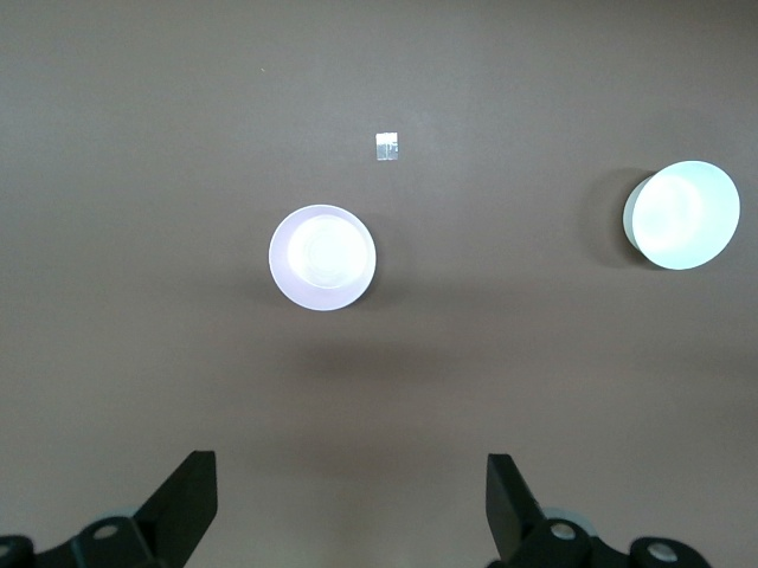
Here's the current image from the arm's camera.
Query: how wide would u say the white bowl at (x=682, y=213) is
No need to be exact.
Result: approximately 12 cm
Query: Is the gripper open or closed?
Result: The gripper is open, with its two black fingers spread wide apart.
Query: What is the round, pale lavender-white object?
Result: A small bowl
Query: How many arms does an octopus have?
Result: Eight arms
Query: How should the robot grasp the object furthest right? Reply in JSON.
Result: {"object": "pale mint bowl", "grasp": "pinch the rim with one finger inside and one outside", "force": "gentle", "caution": "keep it level while lifting"}
